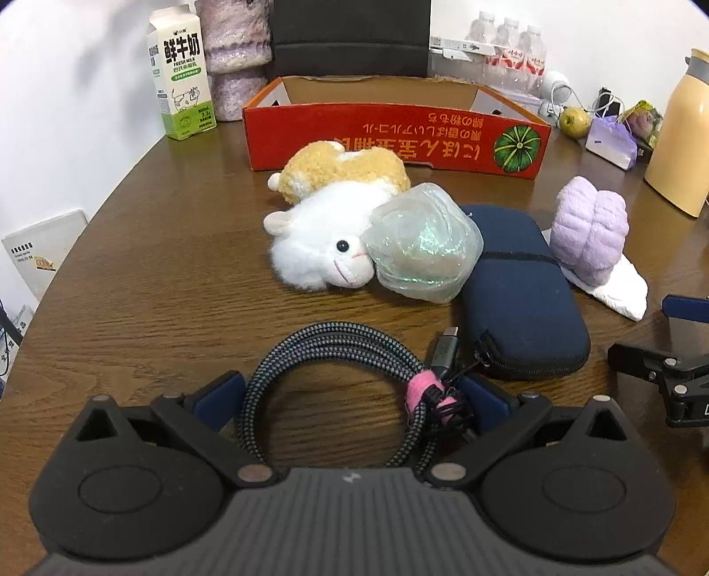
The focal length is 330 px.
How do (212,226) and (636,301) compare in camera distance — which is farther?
(212,226)

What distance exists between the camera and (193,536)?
3.8 centimetres

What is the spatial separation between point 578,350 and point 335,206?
0.500 feet

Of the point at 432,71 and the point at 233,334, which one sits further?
the point at 432,71

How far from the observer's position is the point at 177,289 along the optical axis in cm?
20.0

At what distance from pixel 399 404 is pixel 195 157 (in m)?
0.390

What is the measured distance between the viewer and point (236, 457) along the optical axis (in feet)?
0.208

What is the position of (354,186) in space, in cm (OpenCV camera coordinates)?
(0.1, -6.5, 19.0)

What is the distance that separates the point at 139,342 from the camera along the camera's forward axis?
170mm

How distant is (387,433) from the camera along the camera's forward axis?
0.138 m

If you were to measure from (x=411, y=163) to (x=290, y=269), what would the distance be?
0.220 meters

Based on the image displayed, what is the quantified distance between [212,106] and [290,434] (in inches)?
20.47

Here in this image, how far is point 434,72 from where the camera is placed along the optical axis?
0.478 m

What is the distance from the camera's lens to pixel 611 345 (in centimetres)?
15.4

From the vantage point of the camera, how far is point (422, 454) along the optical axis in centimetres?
12.0

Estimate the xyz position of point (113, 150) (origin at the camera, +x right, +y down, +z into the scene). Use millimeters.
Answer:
(-541, -326, 546)

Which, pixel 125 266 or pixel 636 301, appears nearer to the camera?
pixel 636 301
